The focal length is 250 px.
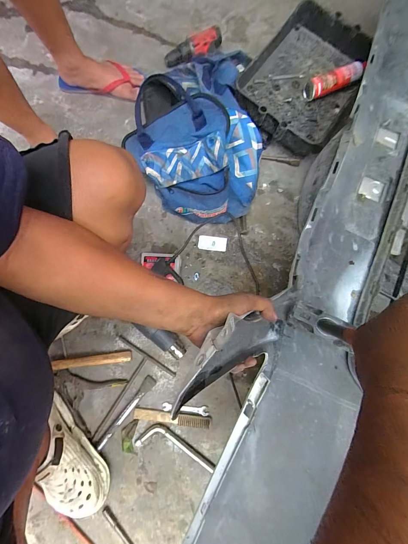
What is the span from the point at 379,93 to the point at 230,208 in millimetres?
462

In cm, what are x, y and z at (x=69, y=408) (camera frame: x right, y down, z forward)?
(-33.7, 34.3, 63.4)

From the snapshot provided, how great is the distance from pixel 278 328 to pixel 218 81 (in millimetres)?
692

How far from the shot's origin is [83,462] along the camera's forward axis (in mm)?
567

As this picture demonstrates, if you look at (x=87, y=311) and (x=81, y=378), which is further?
(x=81, y=378)

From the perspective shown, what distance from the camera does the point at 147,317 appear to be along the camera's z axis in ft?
1.109

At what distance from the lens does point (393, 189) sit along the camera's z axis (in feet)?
1.922

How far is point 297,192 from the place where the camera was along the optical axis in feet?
2.539

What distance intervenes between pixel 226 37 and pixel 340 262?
89.7 centimetres

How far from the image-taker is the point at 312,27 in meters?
0.812

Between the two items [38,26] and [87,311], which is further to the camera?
[38,26]

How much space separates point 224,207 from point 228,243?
108mm

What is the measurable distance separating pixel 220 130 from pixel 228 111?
58 millimetres

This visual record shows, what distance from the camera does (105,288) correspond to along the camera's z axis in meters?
0.306

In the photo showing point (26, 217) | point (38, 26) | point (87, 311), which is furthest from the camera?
point (38, 26)

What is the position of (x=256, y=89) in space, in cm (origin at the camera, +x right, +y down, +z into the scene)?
(15.8, -55.0, 75.9)

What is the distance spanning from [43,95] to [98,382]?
0.867 m

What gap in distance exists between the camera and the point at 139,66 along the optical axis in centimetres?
83.0

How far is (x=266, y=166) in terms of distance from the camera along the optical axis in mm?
783

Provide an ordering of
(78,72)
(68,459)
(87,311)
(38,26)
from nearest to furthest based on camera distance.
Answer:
(87,311) < (68,459) < (38,26) < (78,72)

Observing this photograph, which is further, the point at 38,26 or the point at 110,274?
the point at 38,26

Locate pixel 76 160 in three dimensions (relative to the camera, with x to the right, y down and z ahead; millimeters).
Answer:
(-161, -141, 319)

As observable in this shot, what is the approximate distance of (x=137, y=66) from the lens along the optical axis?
2.725 feet
